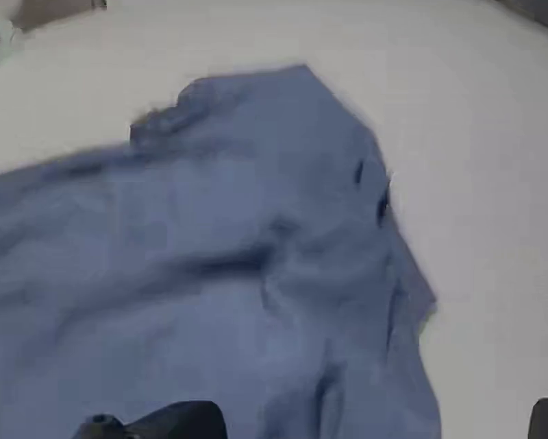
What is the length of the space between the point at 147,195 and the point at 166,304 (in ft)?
0.299

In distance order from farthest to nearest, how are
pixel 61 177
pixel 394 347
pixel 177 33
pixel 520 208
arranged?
pixel 177 33, pixel 61 177, pixel 520 208, pixel 394 347

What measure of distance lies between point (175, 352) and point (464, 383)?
0.544ft

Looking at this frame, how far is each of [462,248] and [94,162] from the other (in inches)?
13.00

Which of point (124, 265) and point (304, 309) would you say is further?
point (124, 265)

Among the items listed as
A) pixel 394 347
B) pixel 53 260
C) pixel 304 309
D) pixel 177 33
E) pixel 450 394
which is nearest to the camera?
pixel 450 394

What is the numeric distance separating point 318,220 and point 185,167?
0.131 m

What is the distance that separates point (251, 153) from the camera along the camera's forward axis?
31.7cm

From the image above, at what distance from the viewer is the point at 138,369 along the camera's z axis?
230 mm

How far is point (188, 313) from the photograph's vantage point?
9.76 inches

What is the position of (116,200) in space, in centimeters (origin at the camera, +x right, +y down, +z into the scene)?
(-12.8, -1.5, 30.4)

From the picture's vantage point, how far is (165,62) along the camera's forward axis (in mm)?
566

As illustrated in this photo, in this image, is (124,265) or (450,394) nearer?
(450,394)

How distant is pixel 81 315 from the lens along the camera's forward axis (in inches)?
9.05

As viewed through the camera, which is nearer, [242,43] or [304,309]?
[304,309]

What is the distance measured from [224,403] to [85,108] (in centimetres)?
43.8

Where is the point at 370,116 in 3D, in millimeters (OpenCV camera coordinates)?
(87, -97, 349)

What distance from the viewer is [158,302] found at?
253 mm

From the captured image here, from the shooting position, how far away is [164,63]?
562 mm

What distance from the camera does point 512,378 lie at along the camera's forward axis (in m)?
0.151

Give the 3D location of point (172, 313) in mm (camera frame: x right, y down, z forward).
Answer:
(-68, 59, 249)

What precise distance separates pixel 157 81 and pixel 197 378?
41.0 cm

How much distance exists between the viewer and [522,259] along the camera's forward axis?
0.202m
